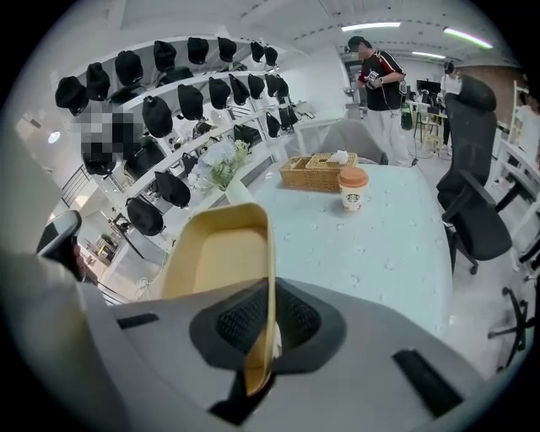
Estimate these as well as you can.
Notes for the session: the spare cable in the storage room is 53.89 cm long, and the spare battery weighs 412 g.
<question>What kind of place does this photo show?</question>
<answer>It shows an indoor room that looks like an office or workspace, with tables, office chairs and a rack of caps.</answer>
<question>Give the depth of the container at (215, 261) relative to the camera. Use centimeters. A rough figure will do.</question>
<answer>16 cm from the camera.</answer>
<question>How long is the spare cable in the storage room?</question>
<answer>53.89 cm</answer>
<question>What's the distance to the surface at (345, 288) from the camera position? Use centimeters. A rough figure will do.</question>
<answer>The surface at (345, 288) sits about 24 cm away.</answer>
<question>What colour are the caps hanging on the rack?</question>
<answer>The caps are black.</answer>
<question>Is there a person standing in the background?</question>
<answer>Yes, a person is standing beyond the table.</answer>
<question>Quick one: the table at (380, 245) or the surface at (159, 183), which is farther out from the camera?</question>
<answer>Probably the surface at (159, 183).</answer>
